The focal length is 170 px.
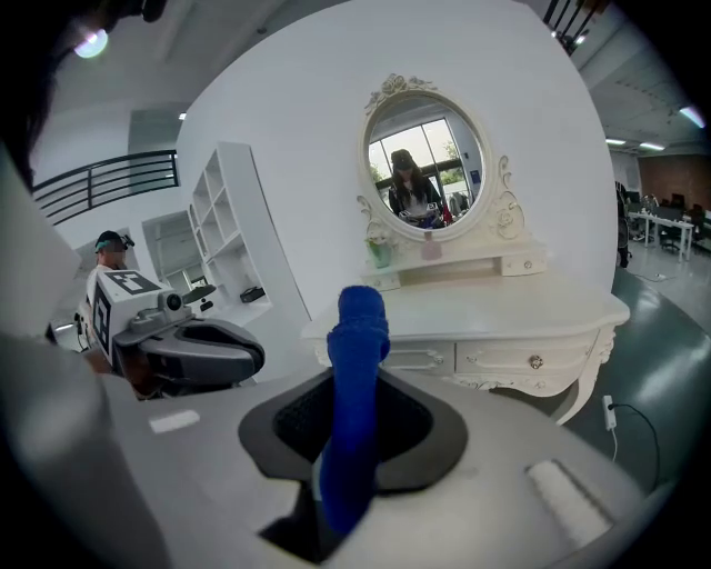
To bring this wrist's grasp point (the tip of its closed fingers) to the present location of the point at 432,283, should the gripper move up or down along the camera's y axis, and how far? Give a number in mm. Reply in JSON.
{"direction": "up", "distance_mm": 53}

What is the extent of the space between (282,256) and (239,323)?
1.752ft

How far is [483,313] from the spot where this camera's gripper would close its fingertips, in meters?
0.426

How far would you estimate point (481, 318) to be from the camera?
0.356m

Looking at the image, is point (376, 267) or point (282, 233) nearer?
point (376, 267)

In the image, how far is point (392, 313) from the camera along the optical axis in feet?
1.700

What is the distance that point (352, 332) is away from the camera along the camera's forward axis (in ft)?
0.303

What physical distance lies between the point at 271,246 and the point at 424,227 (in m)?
0.948

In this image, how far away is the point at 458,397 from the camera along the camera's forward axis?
0.057 meters

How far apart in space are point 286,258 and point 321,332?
2.622 feet

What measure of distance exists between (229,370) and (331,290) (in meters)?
0.963

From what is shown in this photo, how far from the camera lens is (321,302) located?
115.5cm

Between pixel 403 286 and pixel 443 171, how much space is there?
493 mm

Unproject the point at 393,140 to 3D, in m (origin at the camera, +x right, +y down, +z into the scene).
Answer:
(0.152, -0.594, 0.563)

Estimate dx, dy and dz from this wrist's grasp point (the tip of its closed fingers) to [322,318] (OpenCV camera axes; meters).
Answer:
(-0.127, 0.083, 0.536)

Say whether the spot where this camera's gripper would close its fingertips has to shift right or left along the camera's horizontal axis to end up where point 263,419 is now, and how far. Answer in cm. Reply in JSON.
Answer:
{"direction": "left", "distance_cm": 2.7}

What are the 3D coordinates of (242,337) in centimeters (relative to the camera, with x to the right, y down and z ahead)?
(-10.4, 4.9, 13.2)

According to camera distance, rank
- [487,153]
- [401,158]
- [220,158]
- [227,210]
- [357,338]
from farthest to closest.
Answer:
[227,210] > [220,158] > [401,158] > [487,153] > [357,338]

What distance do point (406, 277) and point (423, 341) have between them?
1.141 ft

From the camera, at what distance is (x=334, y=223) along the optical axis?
2.783ft

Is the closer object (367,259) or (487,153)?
(487,153)

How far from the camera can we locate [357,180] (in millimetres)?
692

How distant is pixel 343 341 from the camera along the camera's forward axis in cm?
9.1

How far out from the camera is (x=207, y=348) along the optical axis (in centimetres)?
10.2

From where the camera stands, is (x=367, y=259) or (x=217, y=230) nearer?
(x=367, y=259)

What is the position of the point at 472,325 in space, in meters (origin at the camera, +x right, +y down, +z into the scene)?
(0.270, 0.096, 0.341)

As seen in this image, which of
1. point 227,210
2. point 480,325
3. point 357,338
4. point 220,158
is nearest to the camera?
point 357,338
